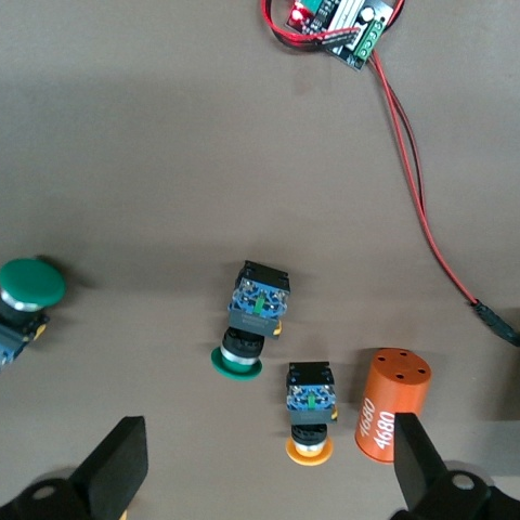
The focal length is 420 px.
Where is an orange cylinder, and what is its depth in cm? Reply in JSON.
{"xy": [392, 404], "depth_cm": 30.3}
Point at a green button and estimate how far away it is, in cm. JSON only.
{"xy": [250, 319], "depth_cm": 28.1}
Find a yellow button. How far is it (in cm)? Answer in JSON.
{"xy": [309, 412], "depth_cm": 32.0}
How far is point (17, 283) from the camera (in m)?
0.265
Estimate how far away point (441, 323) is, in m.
0.326
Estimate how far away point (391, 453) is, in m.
0.321
